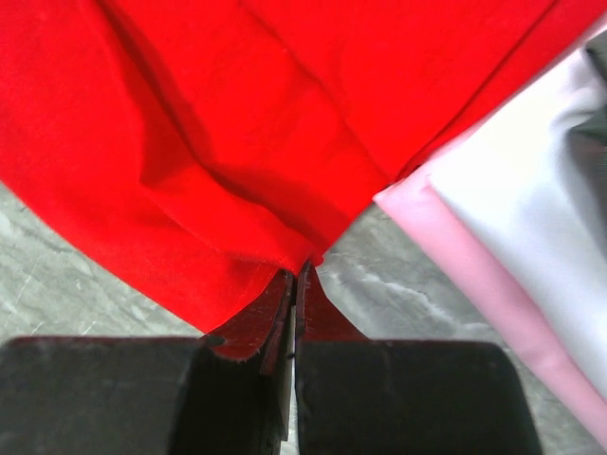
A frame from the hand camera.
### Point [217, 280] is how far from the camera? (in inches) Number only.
6.9

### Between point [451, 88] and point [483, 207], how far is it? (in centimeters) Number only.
4.2

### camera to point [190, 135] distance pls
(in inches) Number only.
6.4

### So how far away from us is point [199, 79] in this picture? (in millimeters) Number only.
154

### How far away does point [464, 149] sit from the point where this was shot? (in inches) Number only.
5.0

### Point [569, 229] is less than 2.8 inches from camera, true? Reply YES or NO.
NO

